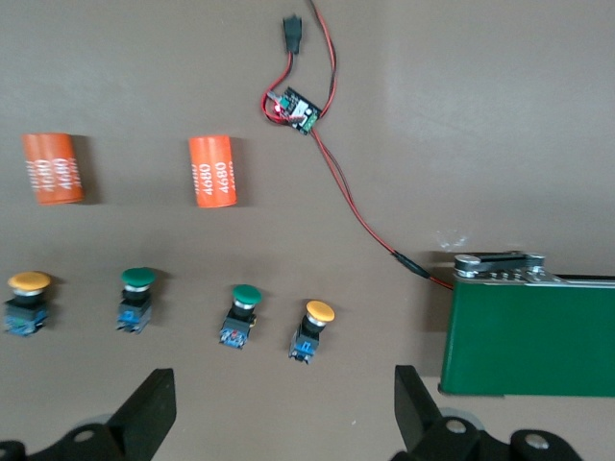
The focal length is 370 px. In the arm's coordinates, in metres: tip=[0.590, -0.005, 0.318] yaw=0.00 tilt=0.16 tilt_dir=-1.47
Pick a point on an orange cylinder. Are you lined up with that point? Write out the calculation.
Orange cylinder: pixel (50, 156)
Where the gripper would land: (298, 221)
Offset right in the image: about -0.278 m
Offset up in the image: about 0.092 m
Image right, in the arm's axes = (cos(yaw), sin(yaw)) = (cos(0.00), sin(0.00)) = (1.000, 0.000)
Image up, in the arm's axes = (-sin(yaw), cos(yaw)) = (0.000, 1.000)
Move = offset right * image right + offset up * image up = -0.278 * (1.000, 0.000) + 0.092 * (0.000, 1.000) = (-0.278, 0.092) m
Target = tip + move = (0.590, -0.005) + (-0.278, 0.092) = (0.312, 0.087) m
Length of the move = sqrt((-0.278)^2 + 0.092^2) = 0.293 m
Lined up (within 0.02 m)? 0.293 >= 0.02, so no
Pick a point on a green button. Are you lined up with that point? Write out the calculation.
Green button: pixel (244, 293)
Where the gripper would land: (298, 221)
Offset right in the image: about -0.072 m
Offset up in the image: about -0.087 m
Image right, in the arm's axes = (cos(yaw), sin(yaw)) = (cos(0.00), sin(0.00)) = (1.000, 0.000)
Image up, in the arm's axes = (-sin(yaw), cos(yaw)) = (0.000, 1.000)
Move = offset right * image right + offset up * image up = -0.072 * (1.000, 0.000) + (-0.087) * (0.000, 1.000) = (-0.072, -0.087) m
Target = tip + move = (0.590, -0.005) + (-0.072, -0.087) = (0.518, -0.092) m
Length of the move = sqrt((-0.072)^2 + (-0.087)^2) = 0.113 m
Lined up (within 0.02 m)? 0.113 >= 0.02, so no
